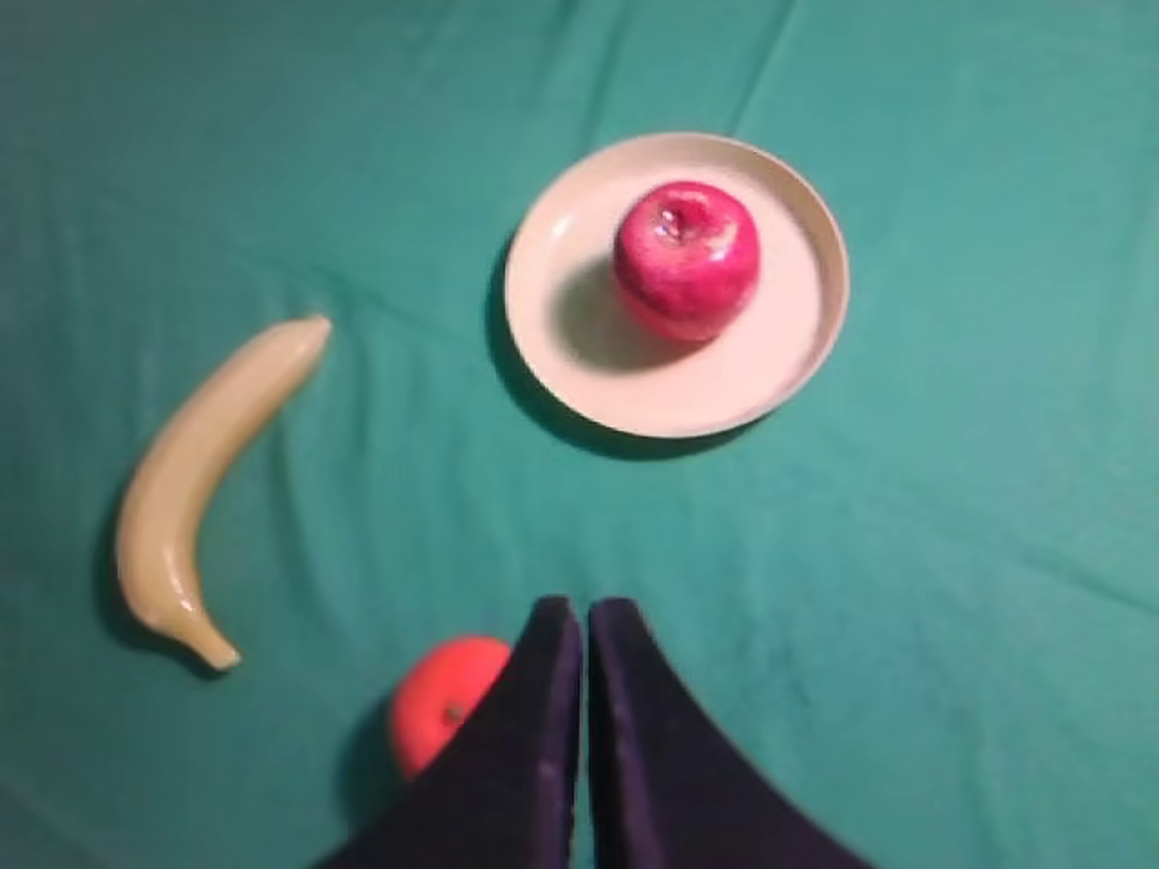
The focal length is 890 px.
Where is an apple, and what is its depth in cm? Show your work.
Pixel: (685, 254)
Endpoints: (686, 181), (686, 341)
Apparent span = 341 - 181 = 160 px
Real span ~ 8.1 cm
Distance = focal length * real span / apparent span = 890 * 8.1 / 160 = 45.1 cm
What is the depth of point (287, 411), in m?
0.519
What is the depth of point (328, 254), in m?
0.556
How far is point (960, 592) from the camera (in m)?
0.423
